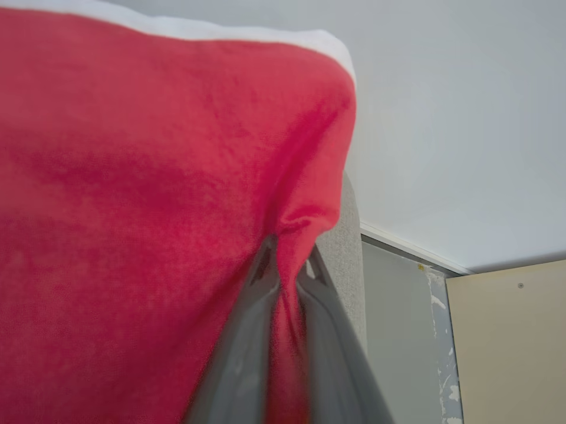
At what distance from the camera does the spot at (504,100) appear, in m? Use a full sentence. The depth of the spot at (504,100) is 0.310 meters.
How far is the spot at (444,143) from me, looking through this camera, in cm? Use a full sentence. The estimated depth of the spot at (444,143) from the camera is 37.3 centimeters.
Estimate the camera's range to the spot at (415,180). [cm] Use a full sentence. From the lens, the spot at (415,180) is about 43.9 centimeters away.
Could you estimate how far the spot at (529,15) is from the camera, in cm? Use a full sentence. Measured from the camera, the spot at (529,15) is 23.9 centimeters away.
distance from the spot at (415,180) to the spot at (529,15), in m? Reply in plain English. Straight-line distance, the spot at (415,180) to the spot at (529,15): 0.236 meters.
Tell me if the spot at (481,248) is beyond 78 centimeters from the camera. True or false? false
